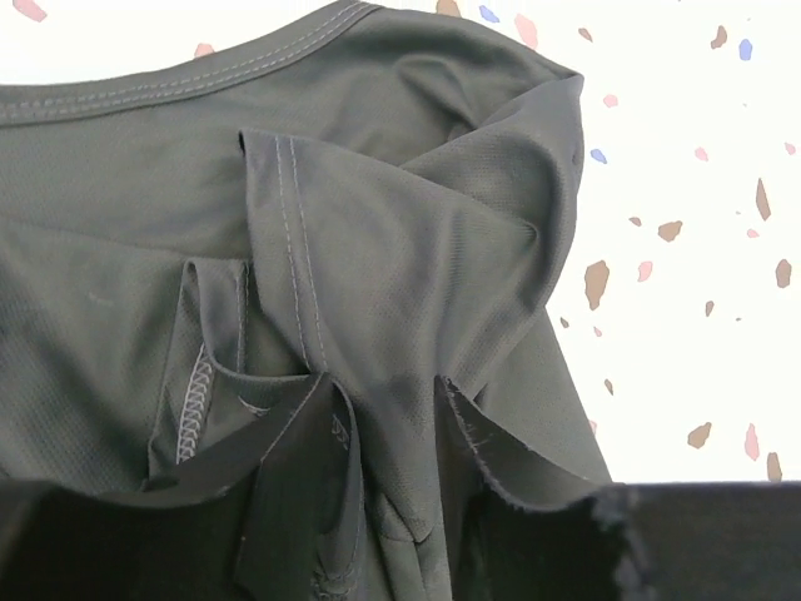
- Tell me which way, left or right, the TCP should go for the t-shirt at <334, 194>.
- left
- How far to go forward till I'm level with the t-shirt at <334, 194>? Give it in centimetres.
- 5.4cm
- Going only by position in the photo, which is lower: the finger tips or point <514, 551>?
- point <514, 551>
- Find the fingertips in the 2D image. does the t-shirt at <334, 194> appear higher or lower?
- higher
